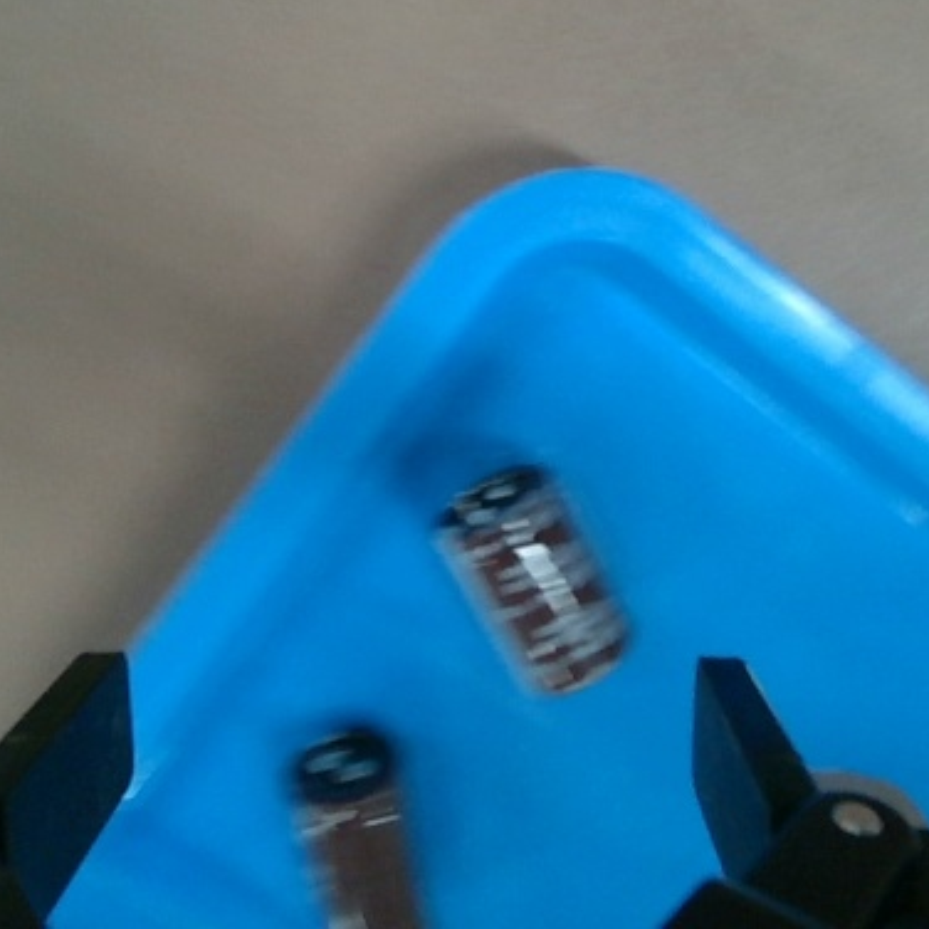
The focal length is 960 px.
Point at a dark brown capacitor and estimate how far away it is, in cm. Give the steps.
Pixel: (352, 823)
Opposite edges: (308, 841), (401, 826)
Size in the image = √((401 − 308)² + (841 − 826)²) = 94 px
Physical size ≈ 2.3 cm
Depth = focal length × physical size / size in the image = 960 × 2.3 / 94 = 23.5 cm
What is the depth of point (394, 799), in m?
0.232
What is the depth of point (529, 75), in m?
0.212
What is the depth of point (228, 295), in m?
0.225
